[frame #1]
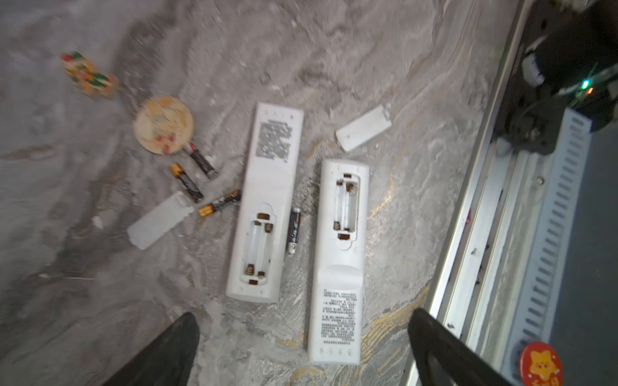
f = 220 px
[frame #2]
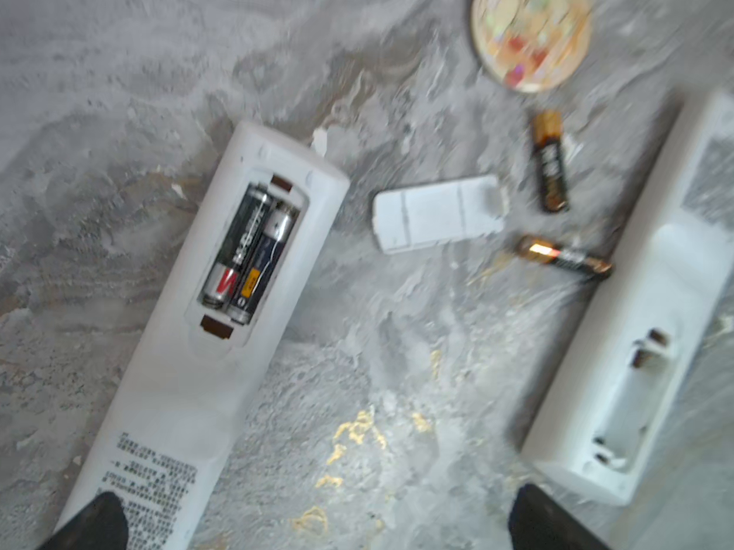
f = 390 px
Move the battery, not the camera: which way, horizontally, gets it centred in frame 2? right
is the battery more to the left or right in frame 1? left
